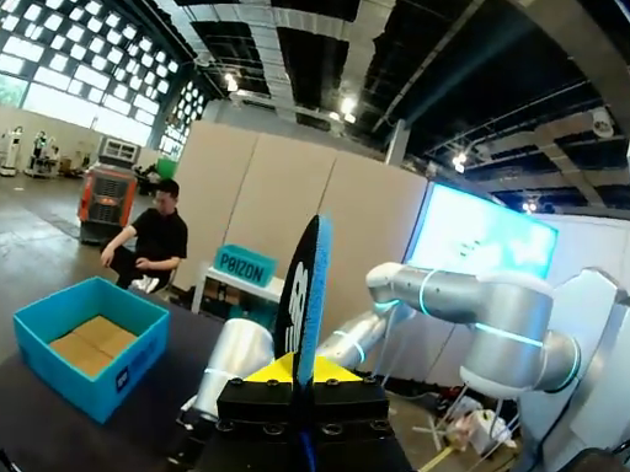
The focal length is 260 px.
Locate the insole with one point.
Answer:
(309, 278)

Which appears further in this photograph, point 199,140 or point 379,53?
point 379,53

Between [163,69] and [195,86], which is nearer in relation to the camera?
[163,69]

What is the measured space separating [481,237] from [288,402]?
1.905 m

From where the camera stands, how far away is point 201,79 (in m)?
5.777

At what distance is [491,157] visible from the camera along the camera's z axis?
463.4 centimetres

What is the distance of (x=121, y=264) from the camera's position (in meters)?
1.391

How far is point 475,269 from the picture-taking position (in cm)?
158.3

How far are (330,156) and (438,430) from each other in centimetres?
258.5

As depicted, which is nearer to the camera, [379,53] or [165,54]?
[379,53]

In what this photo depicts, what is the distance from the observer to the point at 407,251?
204.3 centimetres

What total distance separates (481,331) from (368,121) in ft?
21.329

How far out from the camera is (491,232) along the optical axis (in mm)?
1517

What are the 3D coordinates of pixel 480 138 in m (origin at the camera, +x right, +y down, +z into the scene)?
(3.456, -2.098, 4.367)

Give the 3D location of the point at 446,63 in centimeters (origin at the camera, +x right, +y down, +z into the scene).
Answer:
(196.9, -261.7, 289.3)

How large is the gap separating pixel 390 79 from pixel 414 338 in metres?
4.468

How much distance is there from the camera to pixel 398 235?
2.070 meters

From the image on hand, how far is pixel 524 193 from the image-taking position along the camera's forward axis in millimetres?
4720
